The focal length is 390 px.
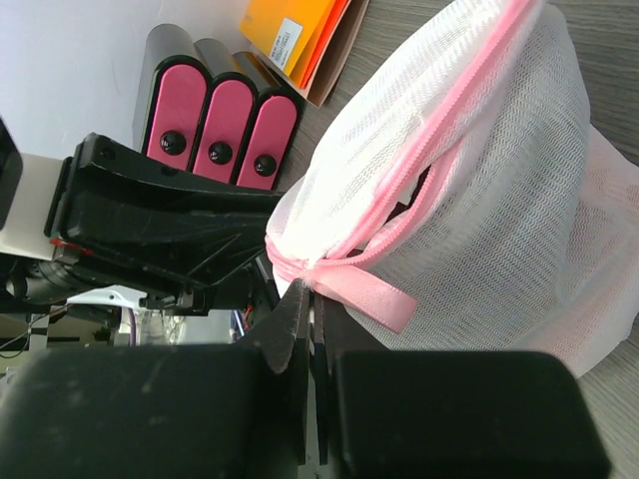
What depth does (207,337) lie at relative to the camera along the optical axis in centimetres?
74.0

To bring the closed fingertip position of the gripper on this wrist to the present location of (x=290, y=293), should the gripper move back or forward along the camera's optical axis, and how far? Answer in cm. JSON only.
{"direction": "back", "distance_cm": 2.9}

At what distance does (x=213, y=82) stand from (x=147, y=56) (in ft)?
0.410

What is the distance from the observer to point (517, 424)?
1.20 inches

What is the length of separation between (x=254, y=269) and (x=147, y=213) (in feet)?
1.225

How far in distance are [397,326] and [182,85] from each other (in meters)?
0.426

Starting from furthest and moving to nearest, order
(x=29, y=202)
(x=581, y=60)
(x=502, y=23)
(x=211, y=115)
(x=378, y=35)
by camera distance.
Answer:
(x=211, y=115), (x=378, y=35), (x=581, y=60), (x=29, y=202), (x=502, y=23)

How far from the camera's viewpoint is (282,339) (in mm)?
85

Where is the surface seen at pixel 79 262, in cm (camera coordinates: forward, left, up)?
(20.2, 12.6, -1.2)

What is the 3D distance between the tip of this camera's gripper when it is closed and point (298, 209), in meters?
0.030

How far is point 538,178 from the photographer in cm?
13.4

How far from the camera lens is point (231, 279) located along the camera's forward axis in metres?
0.550

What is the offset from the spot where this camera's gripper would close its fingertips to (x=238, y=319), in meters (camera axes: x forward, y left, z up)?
(0.462, 0.127, -0.108)

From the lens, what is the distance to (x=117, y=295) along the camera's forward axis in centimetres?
48.6

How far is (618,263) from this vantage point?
6.76 inches

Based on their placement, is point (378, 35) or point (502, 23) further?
point (378, 35)

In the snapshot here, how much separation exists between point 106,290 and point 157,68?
0.897ft

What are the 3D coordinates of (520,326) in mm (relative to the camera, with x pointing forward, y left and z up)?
(157, -81, -35)

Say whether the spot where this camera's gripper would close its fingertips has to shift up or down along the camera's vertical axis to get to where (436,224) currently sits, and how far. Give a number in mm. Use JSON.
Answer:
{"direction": "up", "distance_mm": 23}

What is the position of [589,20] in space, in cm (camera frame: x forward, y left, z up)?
(21.9, -15.2, 12.3)

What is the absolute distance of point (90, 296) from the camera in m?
0.483

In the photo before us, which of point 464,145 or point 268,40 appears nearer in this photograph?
point 464,145

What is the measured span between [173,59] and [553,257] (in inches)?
16.99

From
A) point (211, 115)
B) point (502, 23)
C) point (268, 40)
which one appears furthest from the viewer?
point (268, 40)

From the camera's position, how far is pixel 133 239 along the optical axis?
20.0 centimetres

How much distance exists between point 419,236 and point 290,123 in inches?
16.23

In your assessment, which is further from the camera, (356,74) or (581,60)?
(356,74)
